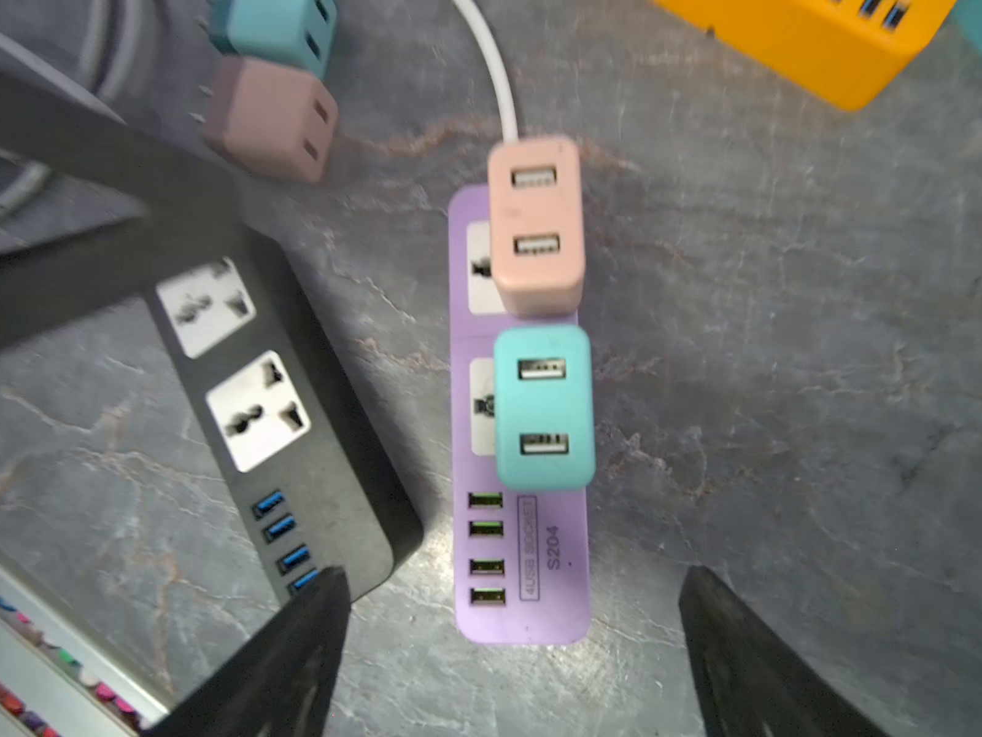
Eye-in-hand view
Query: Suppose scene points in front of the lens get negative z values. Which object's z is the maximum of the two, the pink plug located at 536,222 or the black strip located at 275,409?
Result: the pink plug
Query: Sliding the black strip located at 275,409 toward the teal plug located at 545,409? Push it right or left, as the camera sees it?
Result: right
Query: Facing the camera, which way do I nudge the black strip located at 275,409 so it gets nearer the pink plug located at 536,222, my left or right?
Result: left
